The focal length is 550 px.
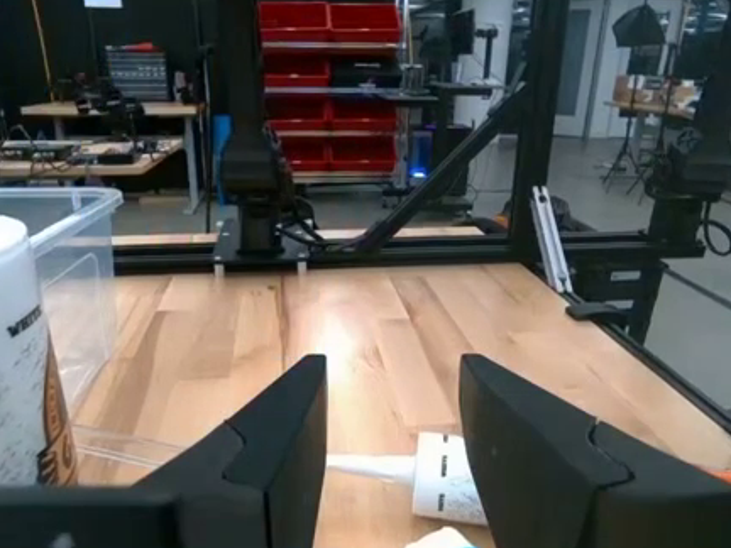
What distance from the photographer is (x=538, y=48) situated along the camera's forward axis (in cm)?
68.1

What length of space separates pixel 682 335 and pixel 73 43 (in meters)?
4.301

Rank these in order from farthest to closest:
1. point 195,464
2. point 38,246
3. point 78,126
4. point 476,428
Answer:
point 78,126
point 38,246
point 476,428
point 195,464

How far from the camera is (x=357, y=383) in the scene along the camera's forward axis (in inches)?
18.72

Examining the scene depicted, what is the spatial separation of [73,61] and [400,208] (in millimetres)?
4168

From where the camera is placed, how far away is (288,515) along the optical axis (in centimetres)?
6.8

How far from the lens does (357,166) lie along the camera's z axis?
456.5cm

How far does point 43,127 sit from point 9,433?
4295 mm

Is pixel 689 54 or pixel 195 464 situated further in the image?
pixel 689 54

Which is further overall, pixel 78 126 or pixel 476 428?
pixel 78 126

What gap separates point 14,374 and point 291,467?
0.265 ft

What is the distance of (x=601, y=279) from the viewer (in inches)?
31.24

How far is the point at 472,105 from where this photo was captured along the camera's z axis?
384.8 cm

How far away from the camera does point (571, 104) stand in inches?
208.87

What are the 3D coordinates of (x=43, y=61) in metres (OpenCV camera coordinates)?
(-2.332, -1.534, 3.882)

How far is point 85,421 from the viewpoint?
0.412m

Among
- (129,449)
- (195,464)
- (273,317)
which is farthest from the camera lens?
(273,317)

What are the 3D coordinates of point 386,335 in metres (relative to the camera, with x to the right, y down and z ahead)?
(0.021, 0.064, 0.562)

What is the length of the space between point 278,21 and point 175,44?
0.816 metres

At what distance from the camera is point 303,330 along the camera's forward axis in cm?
57.0

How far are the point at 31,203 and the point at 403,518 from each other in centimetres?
42.0

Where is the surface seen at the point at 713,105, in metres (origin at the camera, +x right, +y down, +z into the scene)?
(0.443, -0.214, 0.714)

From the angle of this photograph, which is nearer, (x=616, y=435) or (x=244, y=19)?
(x=616, y=435)
